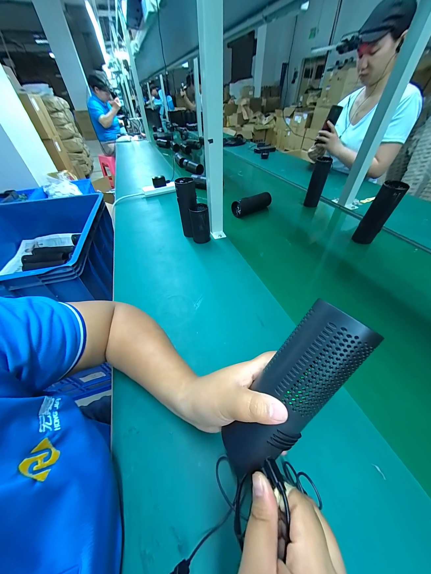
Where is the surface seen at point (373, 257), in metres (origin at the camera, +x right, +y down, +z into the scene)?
(0.484, -0.090, 0.594)

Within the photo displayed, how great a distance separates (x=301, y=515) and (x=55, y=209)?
1259 mm

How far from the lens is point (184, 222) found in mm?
598

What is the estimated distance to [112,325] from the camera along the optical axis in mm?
289

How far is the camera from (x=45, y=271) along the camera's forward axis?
0.518 meters

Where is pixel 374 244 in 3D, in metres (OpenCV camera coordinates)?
(0.488, -0.130, 0.593)

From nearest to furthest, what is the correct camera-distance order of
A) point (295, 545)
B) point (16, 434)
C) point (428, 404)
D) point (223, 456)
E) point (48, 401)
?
point (295, 545) < point (16, 434) < point (48, 401) < point (223, 456) < point (428, 404)

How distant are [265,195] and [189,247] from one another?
0.404 m

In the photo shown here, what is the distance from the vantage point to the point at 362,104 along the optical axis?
2.999ft

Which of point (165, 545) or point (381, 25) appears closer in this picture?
point (165, 545)

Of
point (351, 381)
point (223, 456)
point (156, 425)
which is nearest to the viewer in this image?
point (223, 456)

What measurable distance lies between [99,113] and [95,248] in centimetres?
222.1

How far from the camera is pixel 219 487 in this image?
0.760ft

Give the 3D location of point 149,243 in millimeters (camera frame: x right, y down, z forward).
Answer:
(-207, -138, 612)

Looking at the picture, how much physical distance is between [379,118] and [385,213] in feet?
1.014

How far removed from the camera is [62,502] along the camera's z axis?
0.160 m

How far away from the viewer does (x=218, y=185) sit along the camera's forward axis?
0.554 m

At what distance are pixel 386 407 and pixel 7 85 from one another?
110.03 inches

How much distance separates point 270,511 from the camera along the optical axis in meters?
0.146

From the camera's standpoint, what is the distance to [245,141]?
1660mm

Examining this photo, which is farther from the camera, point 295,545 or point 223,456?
point 223,456

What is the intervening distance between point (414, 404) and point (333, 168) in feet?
3.673
